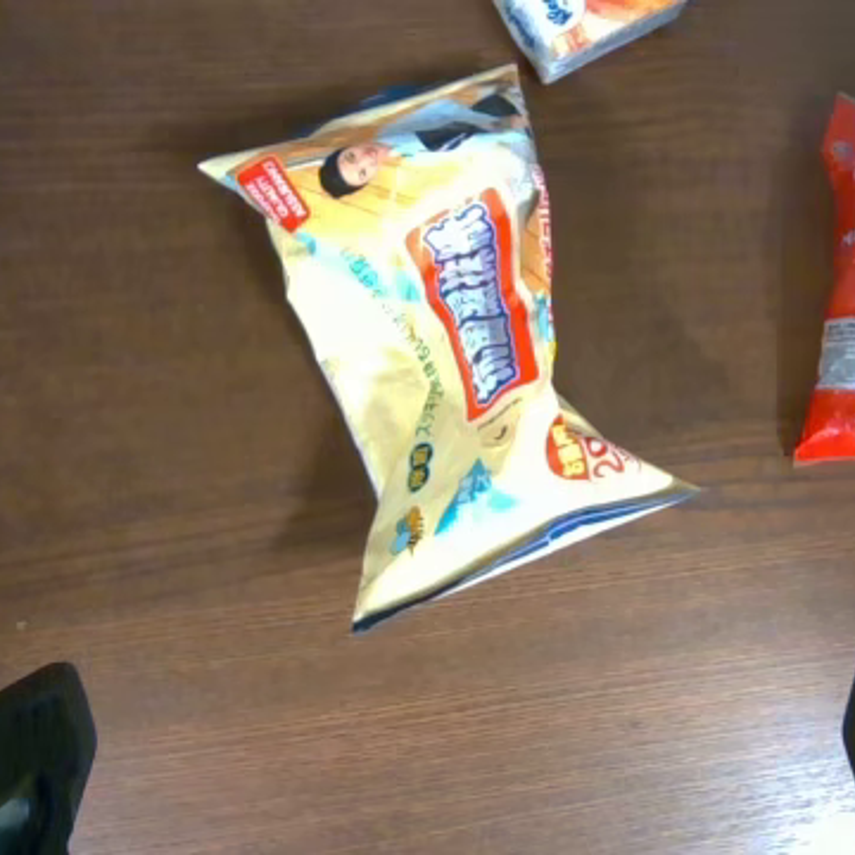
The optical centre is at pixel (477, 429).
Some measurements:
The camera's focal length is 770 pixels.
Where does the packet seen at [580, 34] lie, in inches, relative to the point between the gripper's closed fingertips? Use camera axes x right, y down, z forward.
1.8, -8.0, 9.2
